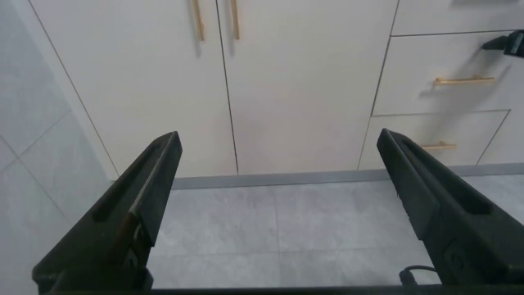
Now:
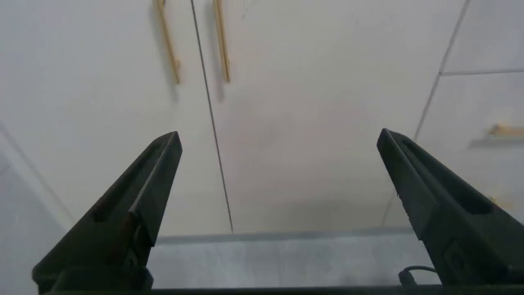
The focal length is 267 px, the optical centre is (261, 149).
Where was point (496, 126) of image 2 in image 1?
[437, 79]
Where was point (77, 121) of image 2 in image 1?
[127, 70]
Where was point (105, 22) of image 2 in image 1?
out of view
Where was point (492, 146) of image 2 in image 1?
[437, 97]
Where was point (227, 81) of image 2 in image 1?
[237, 38]
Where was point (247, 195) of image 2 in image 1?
[250, 137]
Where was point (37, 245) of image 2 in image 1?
[87, 173]
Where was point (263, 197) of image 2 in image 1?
[262, 139]
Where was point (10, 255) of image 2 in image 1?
[72, 174]
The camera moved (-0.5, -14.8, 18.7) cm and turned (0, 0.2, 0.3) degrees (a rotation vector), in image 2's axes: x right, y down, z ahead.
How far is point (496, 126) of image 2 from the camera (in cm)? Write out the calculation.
Same point in image 1: (437, 79)
Lens distortion: too large to triangulate
Depth by eye ≈ 54.7 cm
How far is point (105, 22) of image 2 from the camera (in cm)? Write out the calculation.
Same point in image 1: out of view, so can't triangulate
Depth by eye ≈ 38.2 cm
